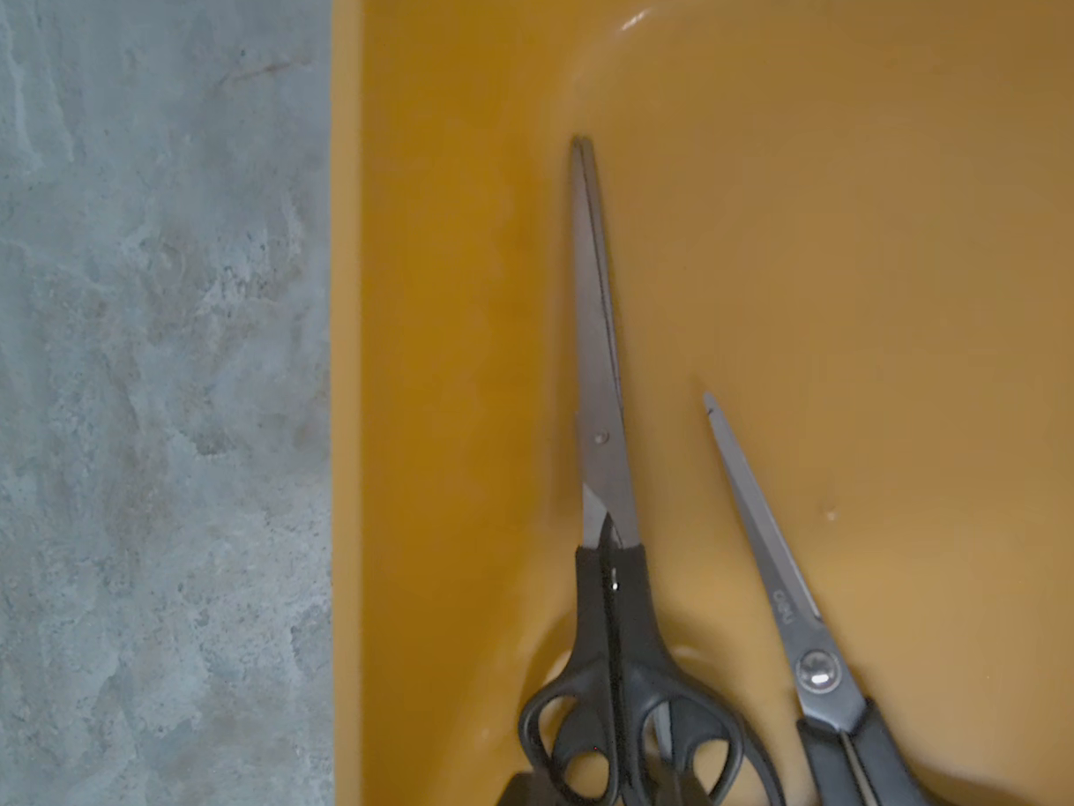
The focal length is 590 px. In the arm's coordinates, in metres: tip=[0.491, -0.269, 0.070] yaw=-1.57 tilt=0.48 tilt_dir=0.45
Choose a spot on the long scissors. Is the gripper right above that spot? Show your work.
Long scissors: pixel (600, 415)
Going straight down, the gripper lands at: (649, 683)
Offset right in the picture ≈ -0.013 m
Offset up in the picture ≈ 0.057 m
Picture right, in the arm's axes = (cos(yaw), sin(yaw)) = (cos(-1.57), sin(-1.57)) = (0.001, -1.000)
Picture up, in the arm's axes = (-sin(yaw), cos(yaw)) = (1.000, 0.001)
Move = offset right × picture right + offset up × picture up = -0.013 × (0.001, -1.000) + 0.057 × (1.000, 0.001) = (0.057, 0.013) m
New position = tip + move = (0.491, -0.269) + (0.057, 0.013) = (0.548, -0.256) m
Distance to move = √(0.057² + 0.013²) = 0.058 m
Lined up (within 0.02 m)? 0.058 ≥ 0.02, so no
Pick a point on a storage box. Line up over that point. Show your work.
Storage box: pixel (974, 270)
Going straight down, the gripper lands at: (649, 683)
Offset right in the picture ≈ 0.066 m
Offset up in the picture ≈ 0.084 m
Picture right, in the arm's axes = (cos(yaw), sin(yaw)) = (cos(-1.57), sin(-1.57)) = (0.001, -1.000)
Picture up, in the arm's axes = (-sin(yaw), cos(yaw)) = (1.000, 0.001)
Move = offset right × picture right + offset up × picture up = 0.066 × (0.001, -1.000) + 0.084 × (1.000, 0.001) = (0.084, -0.066) m
New position = tip + move = (0.491, -0.269) + (0.084, -0.066) = (0.575, -0.335) m
Distance to move = √(0.084² + (-0.066)²) = 0.107 m
Already lined up (within 0.02 m)? 0.107 ≥ 0.02, so no
